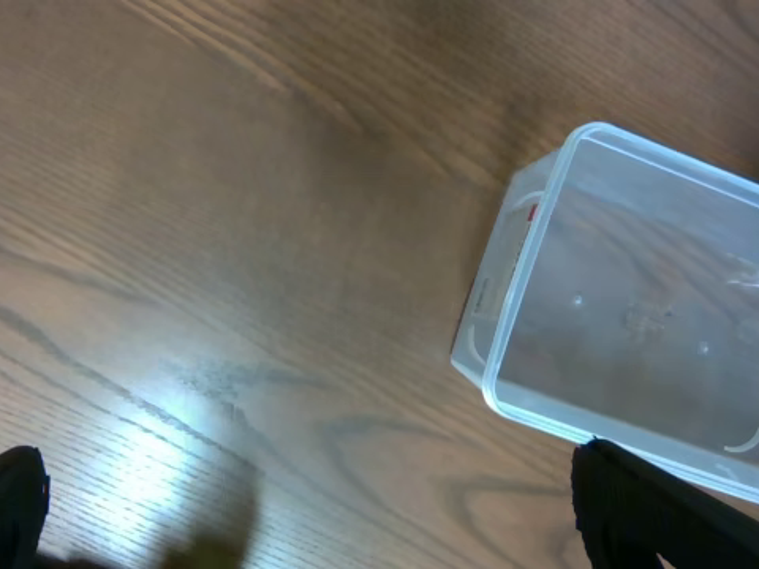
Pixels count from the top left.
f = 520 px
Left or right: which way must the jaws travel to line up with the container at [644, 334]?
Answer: Right
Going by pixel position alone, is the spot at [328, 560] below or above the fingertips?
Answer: Below
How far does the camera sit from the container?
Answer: Approximately 16.3 inches
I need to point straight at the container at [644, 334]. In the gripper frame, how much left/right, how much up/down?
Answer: Right 10.2 inches, down 5.7 inches
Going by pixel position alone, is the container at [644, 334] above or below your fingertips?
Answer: Above
